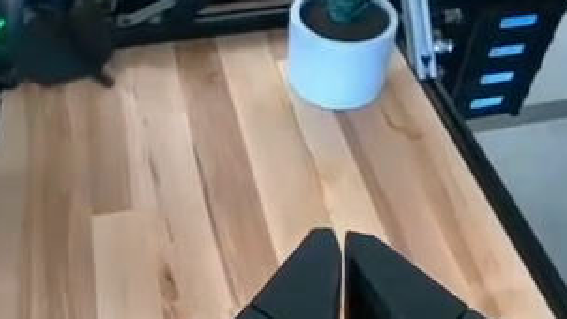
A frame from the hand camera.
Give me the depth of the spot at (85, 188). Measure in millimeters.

502

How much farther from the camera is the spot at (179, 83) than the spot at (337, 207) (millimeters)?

97

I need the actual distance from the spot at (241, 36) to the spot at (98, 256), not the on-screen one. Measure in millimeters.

293

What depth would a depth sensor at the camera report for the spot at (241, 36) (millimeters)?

649

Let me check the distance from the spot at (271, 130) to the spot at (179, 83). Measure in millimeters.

110

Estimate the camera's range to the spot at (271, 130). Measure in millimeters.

556

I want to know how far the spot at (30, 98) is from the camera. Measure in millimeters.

574

